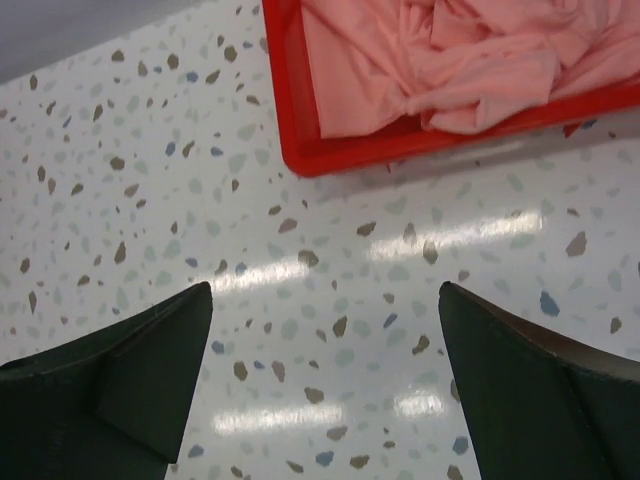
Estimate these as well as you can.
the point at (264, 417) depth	37.4 cm
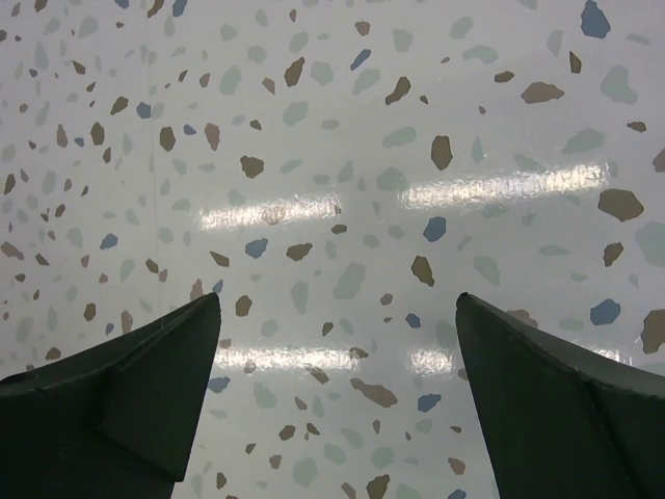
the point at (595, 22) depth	21.6 cm
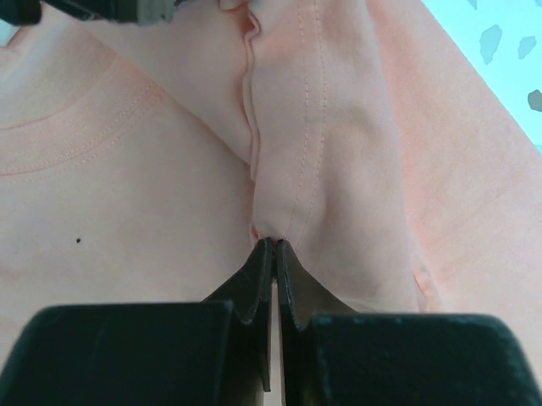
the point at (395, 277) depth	14.3 cm
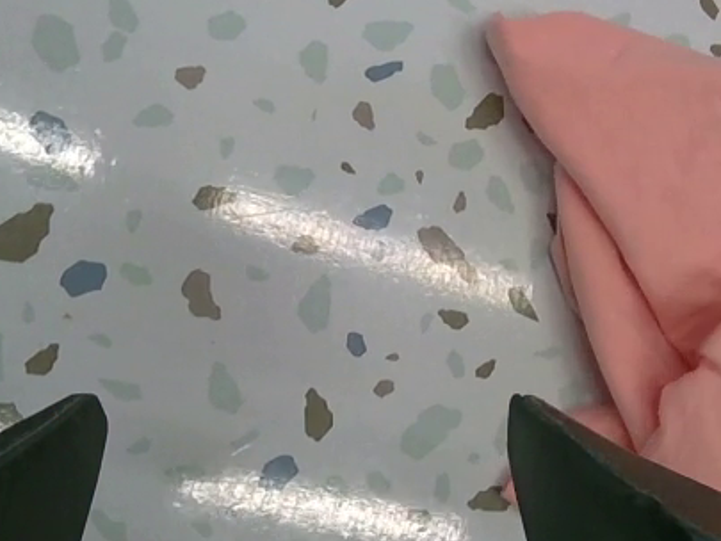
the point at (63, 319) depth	23.6 cm
